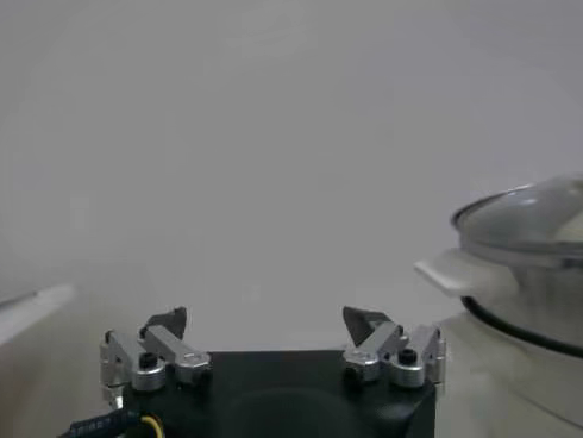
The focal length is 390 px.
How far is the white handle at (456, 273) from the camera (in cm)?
28.8
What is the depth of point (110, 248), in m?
0.645
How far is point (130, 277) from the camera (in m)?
0.648
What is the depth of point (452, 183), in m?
0.594
